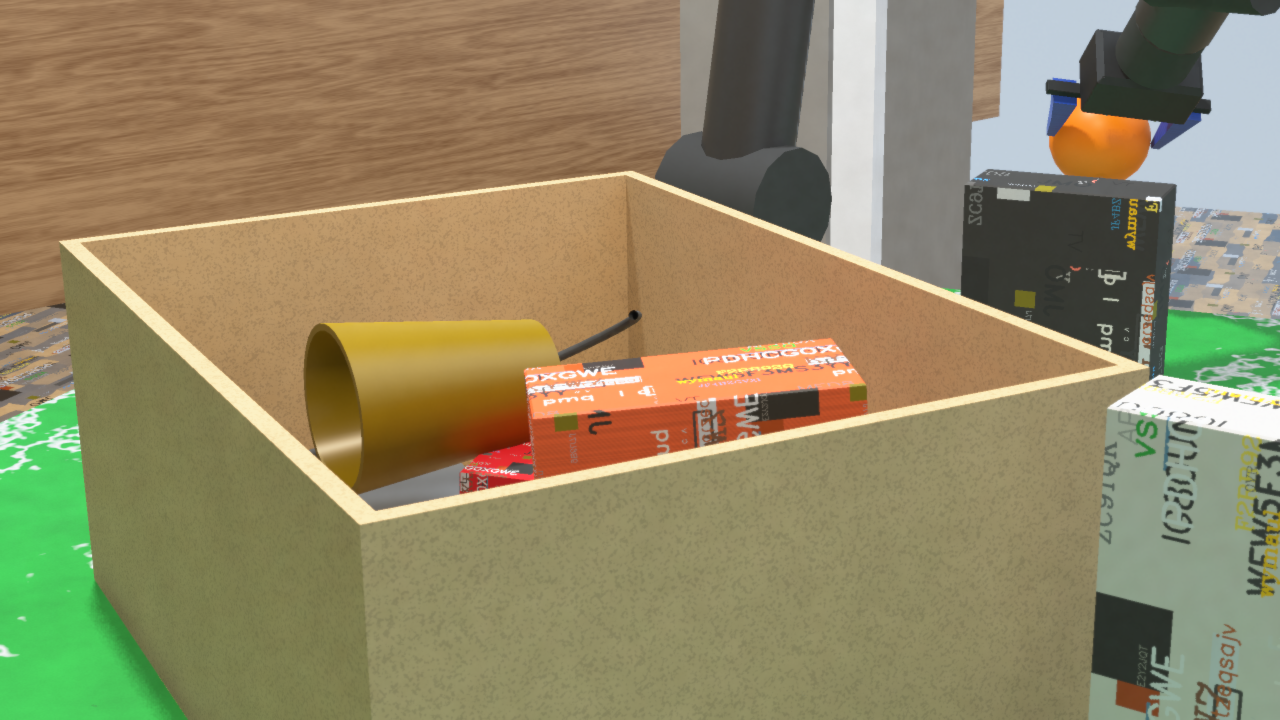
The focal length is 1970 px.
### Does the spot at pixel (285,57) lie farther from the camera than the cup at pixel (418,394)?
yes

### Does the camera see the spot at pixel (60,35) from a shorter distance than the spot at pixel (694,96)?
no

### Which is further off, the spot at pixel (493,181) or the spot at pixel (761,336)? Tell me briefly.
The spot at pixel (493,181), I'd say.

